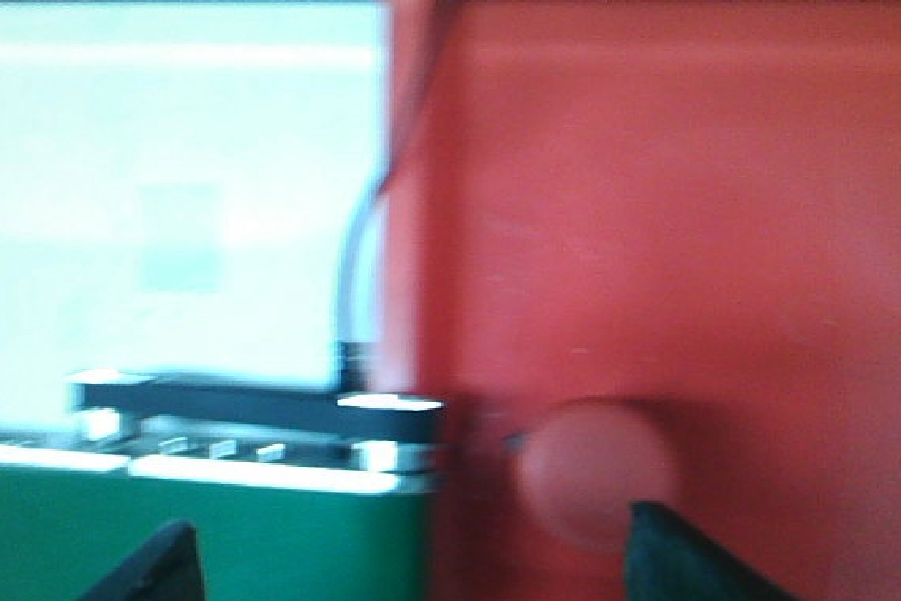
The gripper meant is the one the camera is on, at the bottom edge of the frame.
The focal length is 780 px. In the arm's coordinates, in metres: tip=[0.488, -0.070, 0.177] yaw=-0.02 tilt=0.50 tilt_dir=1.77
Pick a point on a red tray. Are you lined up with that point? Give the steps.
Red tray: at (664, 206)
Spot straight below the gripper: (475, 510)
Error right in the picture ≈ 0.066 m
Error up in the picture ≈ 0.097 m
Picture right, in the arm's axes = (cos(yaw), sin(yaw)) = (cos(-0.02), sin(-0.02)) = (1.000, -0.020)
Picture up, in the arm's axes = (-sin(yaw), cos(yaw)) = (0.020, 1.000)
Move = error right × picture right + error up × picture up = 0.066 × (1.000, -0.020) + 0.097 × (0.020, 1.000) = (0.068, 0.096) m
New position = tip + move = (0.488, -0.070) + (0.068, 0.096) = (0.556, 0.026) m
Distance to move = √(0.068² + 0.096²) = 0.118 m
Lined up (within 0.02 m)? 0.118 ≥ 0.02, so no
